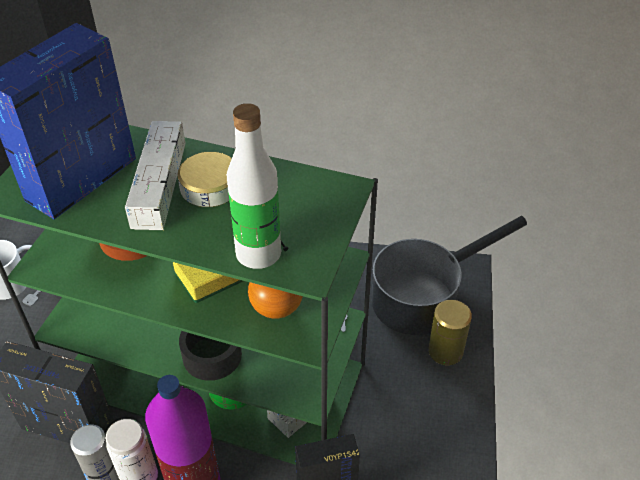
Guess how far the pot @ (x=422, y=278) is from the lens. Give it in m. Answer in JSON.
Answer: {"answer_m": 1.62}
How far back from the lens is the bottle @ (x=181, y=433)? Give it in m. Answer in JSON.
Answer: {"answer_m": 1.12}
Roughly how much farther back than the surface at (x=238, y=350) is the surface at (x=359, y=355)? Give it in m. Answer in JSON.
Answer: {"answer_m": 0.23}
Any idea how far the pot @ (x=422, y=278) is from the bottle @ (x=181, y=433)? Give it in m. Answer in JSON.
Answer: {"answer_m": 0.68}
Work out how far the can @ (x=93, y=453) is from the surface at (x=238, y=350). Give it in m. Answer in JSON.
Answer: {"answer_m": 0.27}
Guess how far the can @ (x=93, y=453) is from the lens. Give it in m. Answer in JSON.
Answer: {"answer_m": 1.22}
